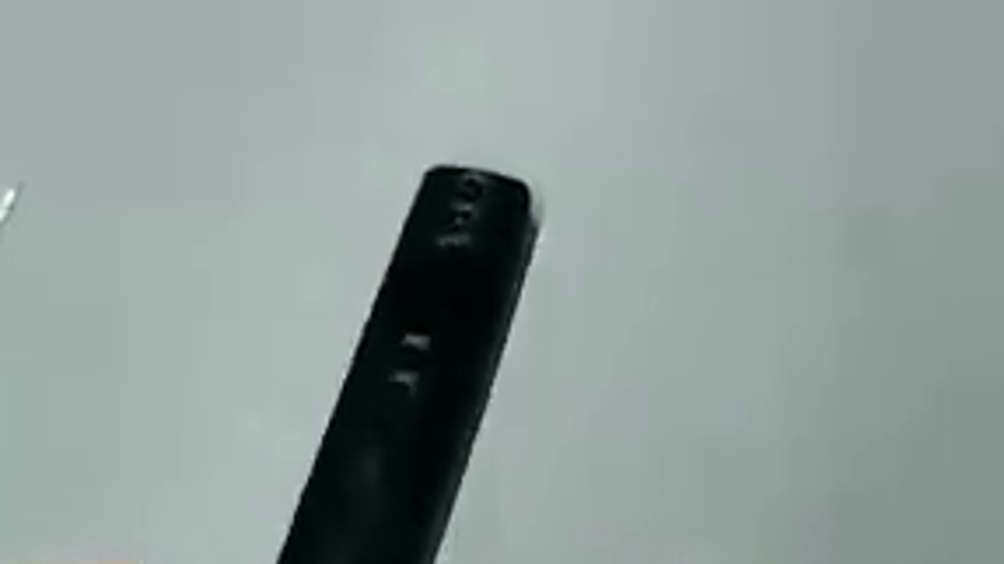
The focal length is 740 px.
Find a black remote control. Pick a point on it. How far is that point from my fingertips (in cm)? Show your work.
Where the fingertips would meet: pixel (412, 492), depth ≈ 12.4 cm
Black remote control: pixel (369, 523), depth ≈ 19.8 cm
Forward = object depth - fingertip depth = 19.8 - 12.4 = 7.4 cm
Right of the fingertips ≈ -1.4 cm
Down from the fingertips ≈ 4.0 cm
Straight-line distance = √(forward² + right² + down²) = √(7.4² + (-1.4)² + 4.0²) = 8.5 cm
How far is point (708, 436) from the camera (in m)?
0.204
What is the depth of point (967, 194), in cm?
22.2
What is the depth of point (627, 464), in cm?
20.5
